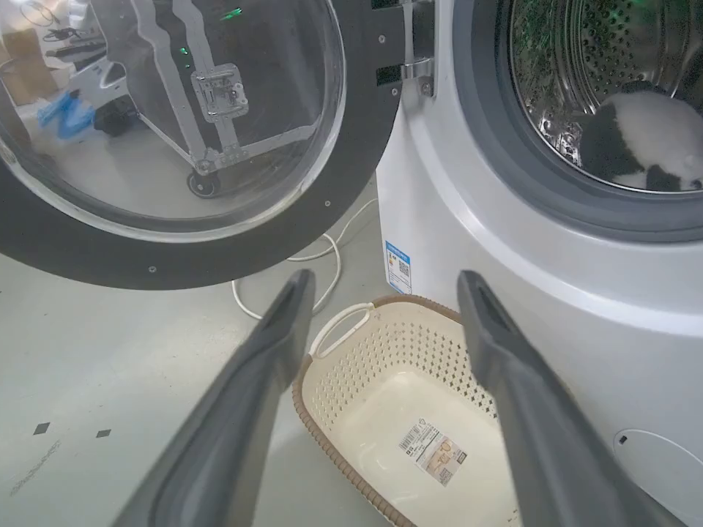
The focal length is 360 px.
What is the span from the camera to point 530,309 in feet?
1.366

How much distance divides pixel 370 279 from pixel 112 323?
56.2 cm

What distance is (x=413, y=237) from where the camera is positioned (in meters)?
0.564

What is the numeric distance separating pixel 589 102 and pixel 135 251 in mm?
630

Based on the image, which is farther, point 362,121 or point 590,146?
point 590,146

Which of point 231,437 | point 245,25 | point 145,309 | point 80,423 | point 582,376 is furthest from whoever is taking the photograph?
point 145,309

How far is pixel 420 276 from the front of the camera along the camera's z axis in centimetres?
60.1

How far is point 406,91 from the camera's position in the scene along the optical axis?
44.7 centimetres

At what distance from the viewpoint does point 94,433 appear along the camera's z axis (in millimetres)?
591

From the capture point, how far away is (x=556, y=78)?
0.548 meters

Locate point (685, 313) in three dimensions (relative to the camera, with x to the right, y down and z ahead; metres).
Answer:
(0.286, 0.043, 0.280)

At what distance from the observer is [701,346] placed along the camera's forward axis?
0.880 ft

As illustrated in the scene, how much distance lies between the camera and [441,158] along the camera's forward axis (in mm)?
459

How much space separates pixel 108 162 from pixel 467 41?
373mm

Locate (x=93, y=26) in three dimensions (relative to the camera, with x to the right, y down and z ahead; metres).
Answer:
(-0.215, -0.198, 0.300)

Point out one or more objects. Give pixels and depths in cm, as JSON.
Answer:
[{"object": "door", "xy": [143, 248], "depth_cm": 37.9}]

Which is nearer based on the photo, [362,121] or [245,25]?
[245,25]

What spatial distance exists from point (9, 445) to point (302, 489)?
504mm
